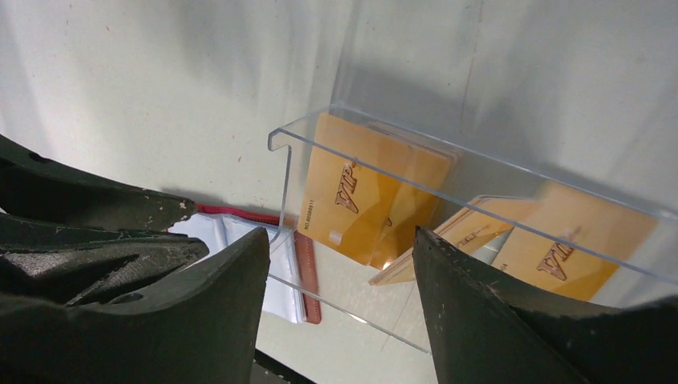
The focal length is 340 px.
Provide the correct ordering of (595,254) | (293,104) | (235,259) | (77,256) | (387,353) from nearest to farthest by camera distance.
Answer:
(235,259)
(77,256)
(595,254)
(293,104)
(387,353)

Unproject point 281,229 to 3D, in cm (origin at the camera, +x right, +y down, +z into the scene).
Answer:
(-4.6, 2.7, 26.6)

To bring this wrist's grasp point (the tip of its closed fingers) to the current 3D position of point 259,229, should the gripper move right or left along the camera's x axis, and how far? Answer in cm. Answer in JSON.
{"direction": "left", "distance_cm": 3.3}

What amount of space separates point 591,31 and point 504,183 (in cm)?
7.9

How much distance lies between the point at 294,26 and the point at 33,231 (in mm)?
162

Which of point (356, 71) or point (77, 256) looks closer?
point (77, 256)

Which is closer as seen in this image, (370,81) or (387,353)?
(370,81)

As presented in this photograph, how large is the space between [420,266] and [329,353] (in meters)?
0.225

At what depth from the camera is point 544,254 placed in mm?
191

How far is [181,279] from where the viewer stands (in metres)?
0.088

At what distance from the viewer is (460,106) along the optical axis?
0.181 metres

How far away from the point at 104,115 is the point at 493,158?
324 mm

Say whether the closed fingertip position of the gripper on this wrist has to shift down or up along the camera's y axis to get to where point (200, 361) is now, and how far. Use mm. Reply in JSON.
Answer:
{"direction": "down", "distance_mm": 21}

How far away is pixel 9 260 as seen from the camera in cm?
13.7

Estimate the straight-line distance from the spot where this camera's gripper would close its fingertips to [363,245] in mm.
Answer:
72

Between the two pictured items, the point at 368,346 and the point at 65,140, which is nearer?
the point at 368,346

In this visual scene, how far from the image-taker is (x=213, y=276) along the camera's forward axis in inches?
3.55

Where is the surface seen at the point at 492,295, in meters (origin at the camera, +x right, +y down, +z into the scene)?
(0.034, 0.023, 0.077)

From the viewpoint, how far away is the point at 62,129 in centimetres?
34.3

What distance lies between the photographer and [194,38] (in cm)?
23.2

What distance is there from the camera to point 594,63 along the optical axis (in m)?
0.151

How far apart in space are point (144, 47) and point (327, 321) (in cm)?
26.2

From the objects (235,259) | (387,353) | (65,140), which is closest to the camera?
(235,259)

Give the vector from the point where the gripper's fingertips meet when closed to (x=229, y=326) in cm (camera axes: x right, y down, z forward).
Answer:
(-3.1, 2.0, -5.4)

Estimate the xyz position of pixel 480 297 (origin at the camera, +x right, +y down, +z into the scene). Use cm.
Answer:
(3.2, 2.4, 7.8)

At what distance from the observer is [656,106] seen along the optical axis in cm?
14.8

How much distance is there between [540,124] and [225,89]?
0.643 feet
